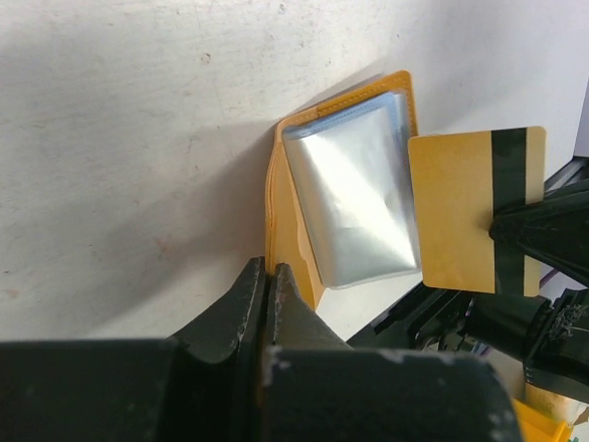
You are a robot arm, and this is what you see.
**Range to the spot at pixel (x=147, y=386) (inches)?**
1.2

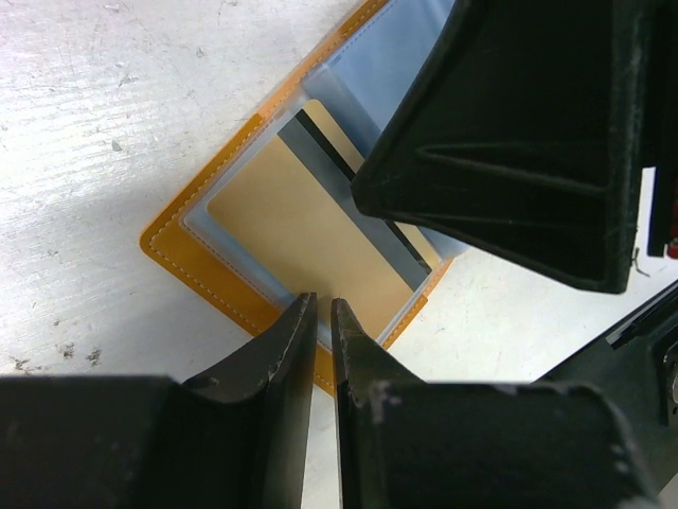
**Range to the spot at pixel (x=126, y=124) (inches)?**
4.9

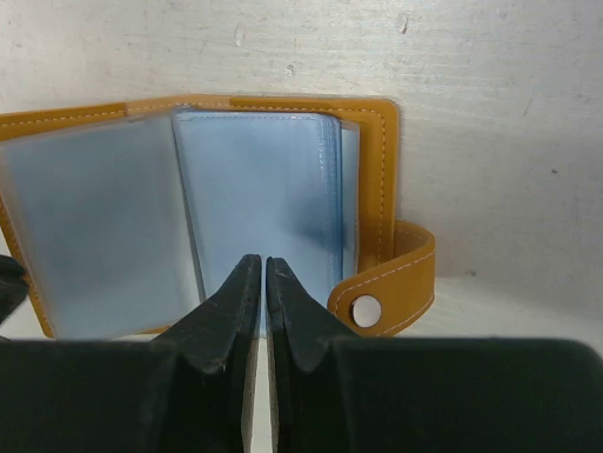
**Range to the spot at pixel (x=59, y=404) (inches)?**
1.2

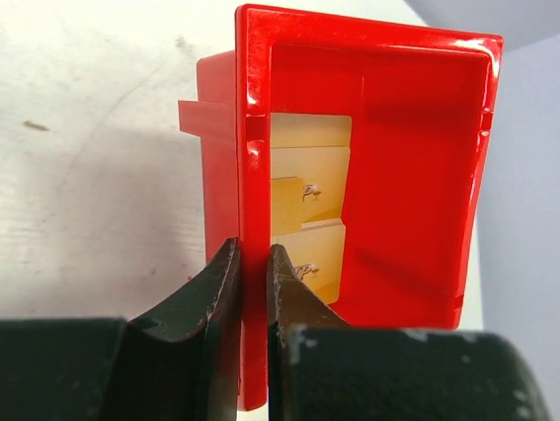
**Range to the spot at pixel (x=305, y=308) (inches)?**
3.3

